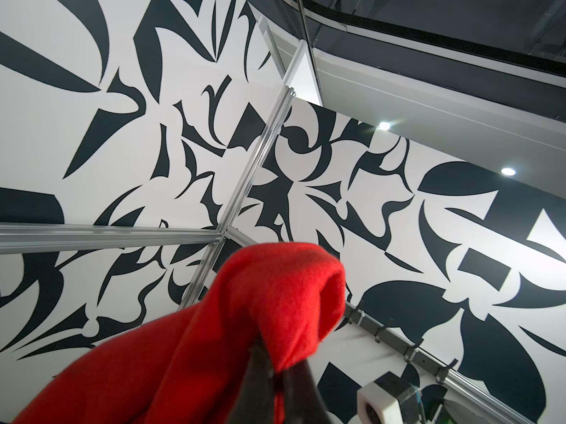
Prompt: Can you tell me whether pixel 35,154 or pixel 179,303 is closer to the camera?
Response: Pixel 35,154.

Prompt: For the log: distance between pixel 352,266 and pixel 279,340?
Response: ~67.7 cm.

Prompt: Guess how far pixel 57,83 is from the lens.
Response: ~29.9 cm.

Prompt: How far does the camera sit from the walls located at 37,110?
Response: ~29.4 cm.

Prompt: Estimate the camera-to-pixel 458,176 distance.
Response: ~65.8 cm.

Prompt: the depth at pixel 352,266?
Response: ~71.2 cm.

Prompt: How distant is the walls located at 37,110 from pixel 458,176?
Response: ~87.7 cm.

